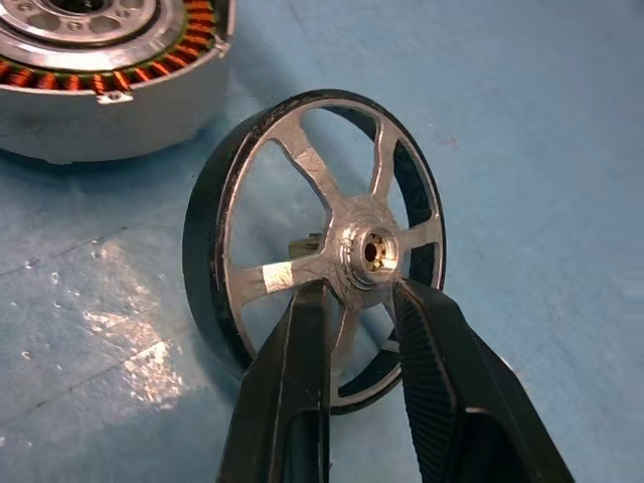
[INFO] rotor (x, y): 301,170
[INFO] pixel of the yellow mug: not found
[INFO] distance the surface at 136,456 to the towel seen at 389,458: not in frame
